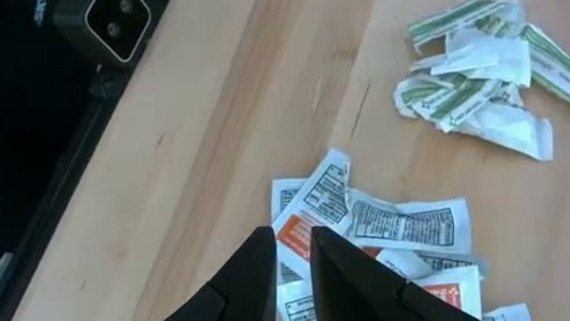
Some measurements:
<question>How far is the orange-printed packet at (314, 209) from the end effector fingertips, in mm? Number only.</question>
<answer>108</answer>
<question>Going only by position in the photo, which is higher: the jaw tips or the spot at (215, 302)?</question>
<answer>the jaw tips</answer>
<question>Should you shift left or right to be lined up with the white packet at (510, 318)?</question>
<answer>right</answer>
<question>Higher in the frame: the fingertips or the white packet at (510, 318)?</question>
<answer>the fingertips</answer>
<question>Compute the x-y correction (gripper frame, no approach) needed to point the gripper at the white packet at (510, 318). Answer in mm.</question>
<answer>right: 91 and down: 62</answer>
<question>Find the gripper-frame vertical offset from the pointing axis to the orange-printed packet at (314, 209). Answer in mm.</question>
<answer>down: 37</answer>
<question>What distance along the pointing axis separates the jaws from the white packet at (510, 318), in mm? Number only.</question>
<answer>50</answer>
